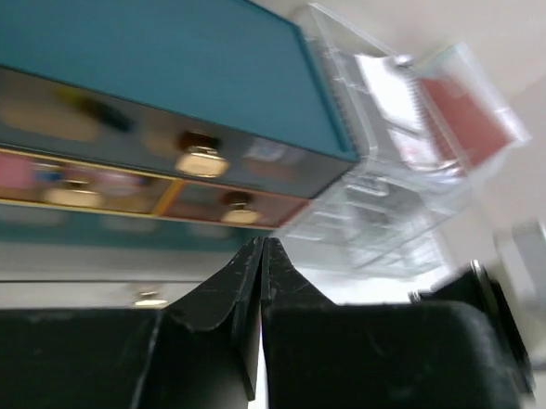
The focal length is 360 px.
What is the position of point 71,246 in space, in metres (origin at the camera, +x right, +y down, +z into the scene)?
(-0.224, 0.046, 0.401)

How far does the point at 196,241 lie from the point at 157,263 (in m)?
0.06

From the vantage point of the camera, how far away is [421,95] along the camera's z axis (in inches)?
23.74

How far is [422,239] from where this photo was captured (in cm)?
83.5

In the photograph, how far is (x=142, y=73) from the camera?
271mm

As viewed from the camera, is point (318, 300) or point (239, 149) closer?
point (318, 300)

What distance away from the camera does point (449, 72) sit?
0.62m

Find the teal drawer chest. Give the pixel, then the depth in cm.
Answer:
(153, 60), 28.7 cm

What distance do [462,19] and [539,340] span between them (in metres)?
0.58

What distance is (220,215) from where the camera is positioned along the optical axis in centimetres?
41.8

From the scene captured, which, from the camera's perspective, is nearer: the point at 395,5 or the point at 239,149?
the point at 239,149

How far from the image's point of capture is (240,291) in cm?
8.7

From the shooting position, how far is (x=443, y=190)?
515 mm

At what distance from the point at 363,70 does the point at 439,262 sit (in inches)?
19.26

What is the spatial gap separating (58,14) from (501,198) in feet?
2.81

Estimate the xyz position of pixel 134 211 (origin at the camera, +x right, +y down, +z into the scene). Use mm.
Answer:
(-142, 8, 371)

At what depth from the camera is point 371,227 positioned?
583 mm

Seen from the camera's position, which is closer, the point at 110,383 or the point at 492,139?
the point at 110,383
